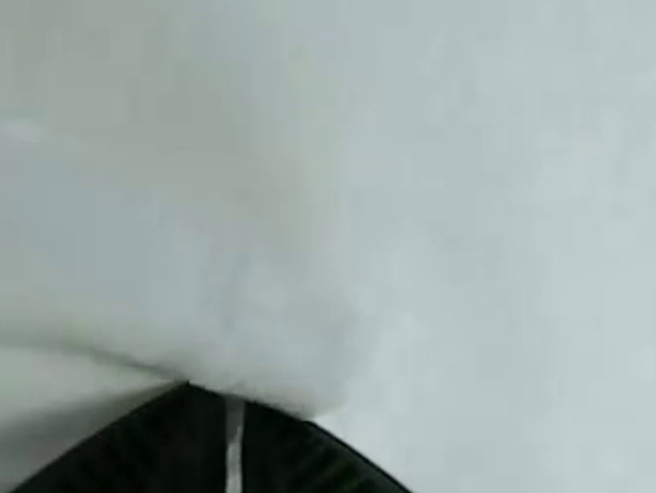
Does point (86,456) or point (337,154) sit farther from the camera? point (337,154)
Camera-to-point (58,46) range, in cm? approximately 12.9 centimeters
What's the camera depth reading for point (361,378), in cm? approximately 13.0 centimeters
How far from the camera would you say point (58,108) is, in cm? approximately 12.8 centimeters
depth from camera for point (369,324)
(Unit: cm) approximately 13.2 centimeters
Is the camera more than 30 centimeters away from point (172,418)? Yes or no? no
